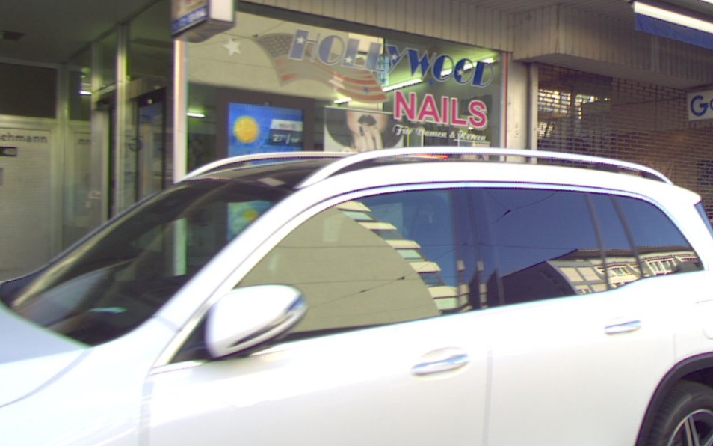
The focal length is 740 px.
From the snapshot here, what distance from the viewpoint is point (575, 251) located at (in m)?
3.08

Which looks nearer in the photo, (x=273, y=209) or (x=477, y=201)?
(x=273, y=209)

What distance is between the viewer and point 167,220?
258cm

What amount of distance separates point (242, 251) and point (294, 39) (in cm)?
467

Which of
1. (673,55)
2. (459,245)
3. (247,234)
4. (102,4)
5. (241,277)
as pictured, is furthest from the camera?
(673,55)

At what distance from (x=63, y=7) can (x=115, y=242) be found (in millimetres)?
5135

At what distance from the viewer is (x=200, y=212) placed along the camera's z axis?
2452 millimetres

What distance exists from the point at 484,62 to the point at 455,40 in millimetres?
606

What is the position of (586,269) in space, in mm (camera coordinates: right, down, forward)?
(974, 193, 3044)

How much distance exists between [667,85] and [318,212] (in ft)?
29.6

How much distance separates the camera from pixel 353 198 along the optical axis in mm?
2479

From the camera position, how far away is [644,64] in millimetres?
8046

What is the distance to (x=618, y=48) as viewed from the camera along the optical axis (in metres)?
7.73

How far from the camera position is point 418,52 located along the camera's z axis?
726 cm

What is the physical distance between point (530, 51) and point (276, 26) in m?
2.62

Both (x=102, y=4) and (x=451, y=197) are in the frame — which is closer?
(x=451, y=197)

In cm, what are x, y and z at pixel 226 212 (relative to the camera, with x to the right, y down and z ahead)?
(-38, -3, 236)

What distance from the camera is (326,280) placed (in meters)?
3.67

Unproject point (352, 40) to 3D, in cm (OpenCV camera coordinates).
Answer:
(-2, -163, 693)

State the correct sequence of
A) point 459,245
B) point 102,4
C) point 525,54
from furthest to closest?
1. point 525,54
2. point 102,4
3. point 459,245

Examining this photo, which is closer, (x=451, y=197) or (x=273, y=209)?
(x=273, y=209)

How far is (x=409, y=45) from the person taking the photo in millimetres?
8010

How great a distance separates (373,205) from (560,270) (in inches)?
42.8
